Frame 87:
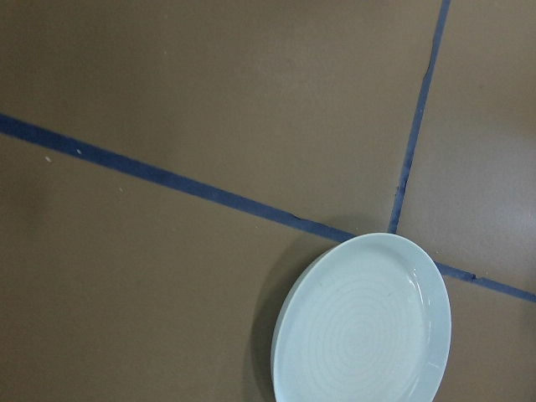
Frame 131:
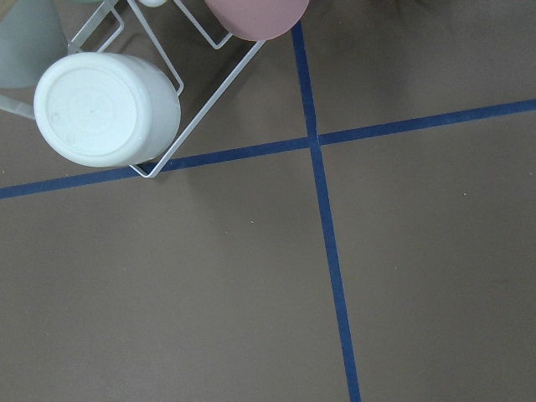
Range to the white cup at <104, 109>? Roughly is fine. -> Approximately 19 cm
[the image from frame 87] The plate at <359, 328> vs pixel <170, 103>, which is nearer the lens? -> Pixel <170, 103>
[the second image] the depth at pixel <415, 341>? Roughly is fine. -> Approximately 36 cm
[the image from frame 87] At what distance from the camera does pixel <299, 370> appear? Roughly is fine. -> Approximately 30 cm
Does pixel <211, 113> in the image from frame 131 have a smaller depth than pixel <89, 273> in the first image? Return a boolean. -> False
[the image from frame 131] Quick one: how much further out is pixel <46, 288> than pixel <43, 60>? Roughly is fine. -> Approximately 11 cm
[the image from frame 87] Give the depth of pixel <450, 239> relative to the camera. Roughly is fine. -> Approximately 38 cm
